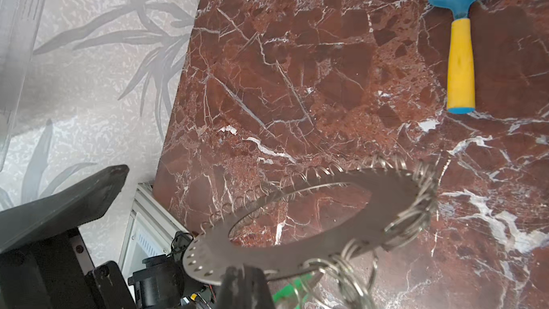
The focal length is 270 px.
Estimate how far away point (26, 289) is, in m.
0.154
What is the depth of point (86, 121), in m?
0.640
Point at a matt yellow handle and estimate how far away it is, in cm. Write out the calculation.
Location: (460, 105)
Edge pixels: (461, 18), (461, 113)
Size in the image = 113 − 18 = 95 px
Real size ≈ 10.4 cm
Distance = focal length × real size / size in the image = 270 × 10.4 / 95 = 29.6 cm
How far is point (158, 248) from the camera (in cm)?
67.7
